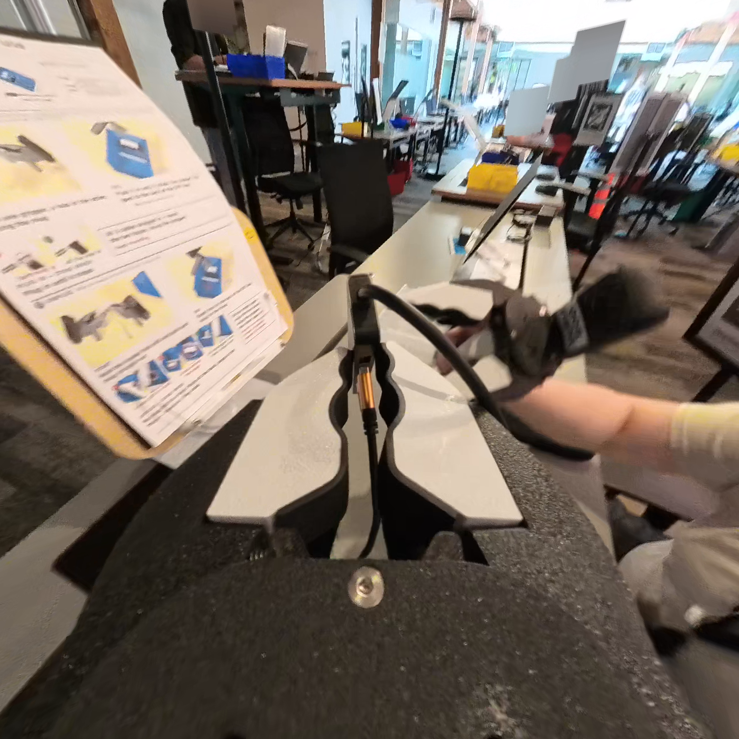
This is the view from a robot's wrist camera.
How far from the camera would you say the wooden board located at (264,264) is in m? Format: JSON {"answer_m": 0.53}
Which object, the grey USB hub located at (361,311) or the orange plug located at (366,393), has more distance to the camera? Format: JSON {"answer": "orange plug"}
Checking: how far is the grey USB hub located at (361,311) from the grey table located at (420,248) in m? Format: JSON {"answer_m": 1.37}
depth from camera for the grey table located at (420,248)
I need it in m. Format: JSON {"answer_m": 1.37}
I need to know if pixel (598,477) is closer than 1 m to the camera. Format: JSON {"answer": true}
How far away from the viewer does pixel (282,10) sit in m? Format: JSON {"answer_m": 4.91}
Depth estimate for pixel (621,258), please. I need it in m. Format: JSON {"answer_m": 3.14}
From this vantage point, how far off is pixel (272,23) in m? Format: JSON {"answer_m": 4.98}
